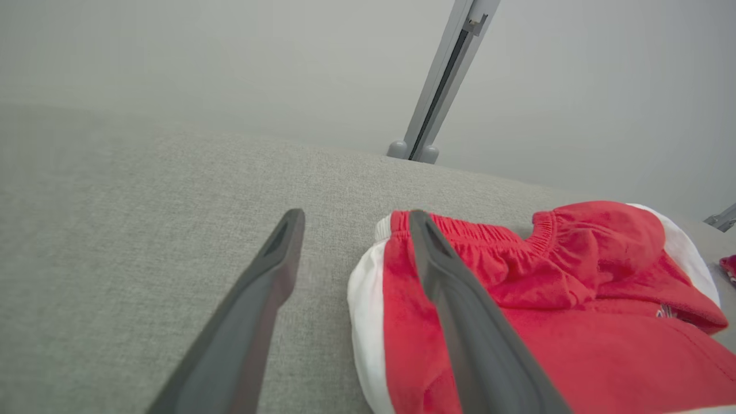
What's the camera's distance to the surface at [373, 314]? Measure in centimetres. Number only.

12.6

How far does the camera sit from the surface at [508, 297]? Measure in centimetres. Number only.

15.2

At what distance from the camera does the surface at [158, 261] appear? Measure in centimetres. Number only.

16.1

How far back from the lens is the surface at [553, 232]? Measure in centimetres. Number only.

20.3

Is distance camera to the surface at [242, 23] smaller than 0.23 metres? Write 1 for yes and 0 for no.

0

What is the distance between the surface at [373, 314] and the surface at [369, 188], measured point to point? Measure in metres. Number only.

0.147

